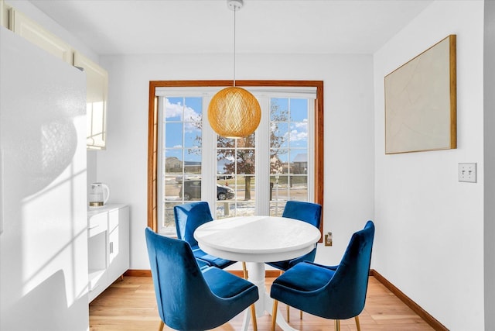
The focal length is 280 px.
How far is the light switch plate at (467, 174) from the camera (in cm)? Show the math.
Opposite edges: (467, 162), (467, 182)
Real span ≈ 12.3 cm
Span in pixels = 182 − 162 = 20 px
Depth = focal length × real span / span in pixels = 280 × 12.3 / 20 = 172.2 cm
